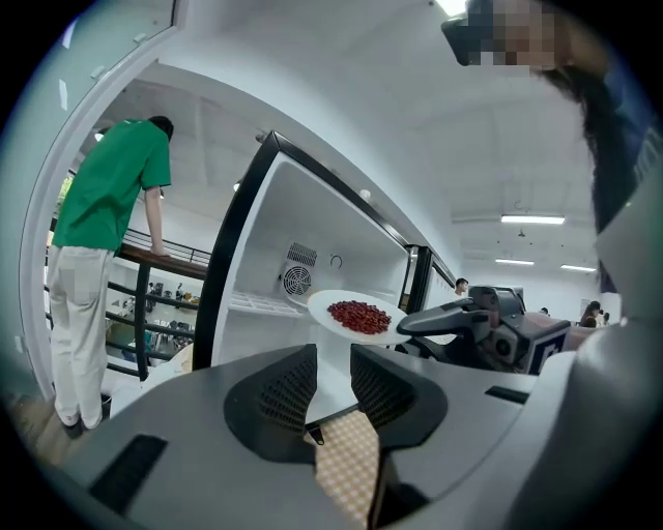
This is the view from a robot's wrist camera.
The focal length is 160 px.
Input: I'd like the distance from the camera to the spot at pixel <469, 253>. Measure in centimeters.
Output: 446.2
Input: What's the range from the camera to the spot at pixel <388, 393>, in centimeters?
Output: 6.6
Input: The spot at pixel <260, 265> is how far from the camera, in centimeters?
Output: 35.9
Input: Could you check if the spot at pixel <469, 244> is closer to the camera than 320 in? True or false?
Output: True
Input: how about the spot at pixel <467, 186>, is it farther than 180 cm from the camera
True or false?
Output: True
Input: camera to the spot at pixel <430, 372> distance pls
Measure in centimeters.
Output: 6.1
